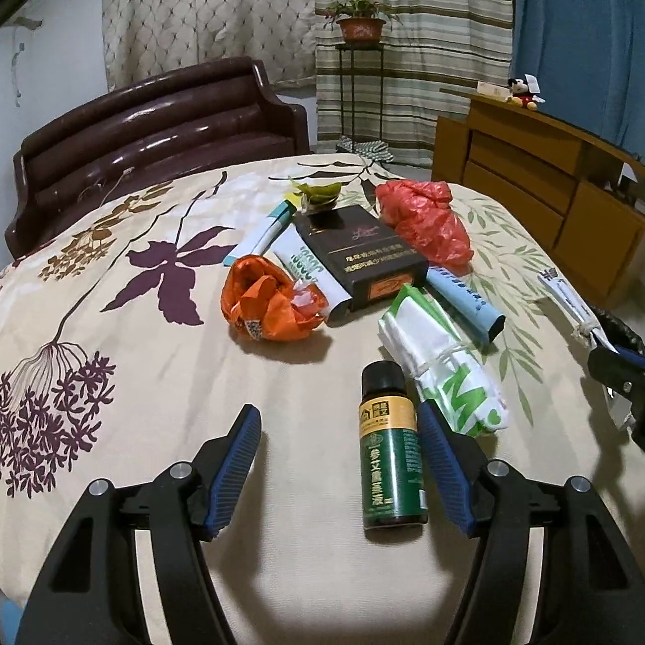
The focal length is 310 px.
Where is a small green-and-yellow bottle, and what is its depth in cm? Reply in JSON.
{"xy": [389, 447], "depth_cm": 10.2}
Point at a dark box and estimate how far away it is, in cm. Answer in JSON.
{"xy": [358, 253], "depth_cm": 17.9}
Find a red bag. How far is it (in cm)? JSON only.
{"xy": [425, 224], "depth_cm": 19.4}
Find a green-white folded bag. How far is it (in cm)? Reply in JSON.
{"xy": [443, 357], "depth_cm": 12.5}
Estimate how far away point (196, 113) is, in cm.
148.8
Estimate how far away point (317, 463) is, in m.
0.12
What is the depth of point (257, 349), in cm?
16.0
